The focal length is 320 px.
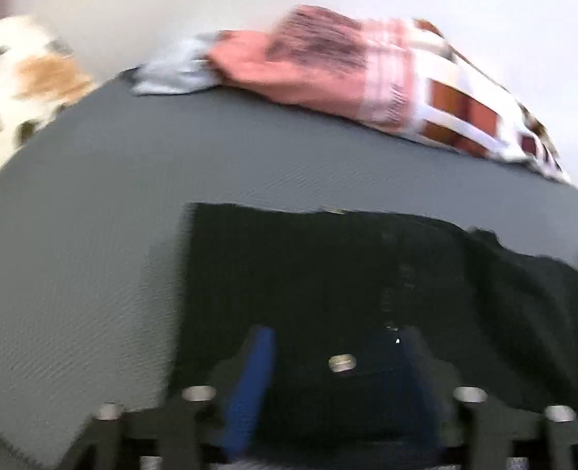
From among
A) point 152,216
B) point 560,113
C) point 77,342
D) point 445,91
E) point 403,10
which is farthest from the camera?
point 560,113

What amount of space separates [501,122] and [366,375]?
0.516m

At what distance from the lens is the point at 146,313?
0.647ft

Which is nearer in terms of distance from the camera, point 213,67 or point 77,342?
point 77,342

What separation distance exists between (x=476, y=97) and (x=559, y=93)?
1.208 feet

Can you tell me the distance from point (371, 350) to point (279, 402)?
0.210 ft

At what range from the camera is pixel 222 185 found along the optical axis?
306 mm

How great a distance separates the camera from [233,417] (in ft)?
0.249

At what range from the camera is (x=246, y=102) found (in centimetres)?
46.1

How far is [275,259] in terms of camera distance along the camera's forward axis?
0.203 meters

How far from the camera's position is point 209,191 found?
0.297 meters

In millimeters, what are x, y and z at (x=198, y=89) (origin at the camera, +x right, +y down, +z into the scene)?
(-154, -237, 468)

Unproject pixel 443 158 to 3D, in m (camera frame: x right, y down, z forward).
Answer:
(0.241, -0.124, 0.448)

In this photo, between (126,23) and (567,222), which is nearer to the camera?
(567,222)

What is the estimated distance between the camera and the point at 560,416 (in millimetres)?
52

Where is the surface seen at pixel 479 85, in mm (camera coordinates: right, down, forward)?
(316, -263, 427)

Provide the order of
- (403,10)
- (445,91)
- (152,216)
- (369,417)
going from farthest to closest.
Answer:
(403,10), (445,91), (152,216), (369,417)

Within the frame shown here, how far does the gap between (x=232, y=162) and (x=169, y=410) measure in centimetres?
29.3

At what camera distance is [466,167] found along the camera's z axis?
450 mm

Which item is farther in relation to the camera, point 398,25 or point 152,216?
point 398,25

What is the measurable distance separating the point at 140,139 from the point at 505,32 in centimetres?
69.6

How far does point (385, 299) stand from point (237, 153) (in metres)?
0.237

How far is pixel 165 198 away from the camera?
28.1 centimetres
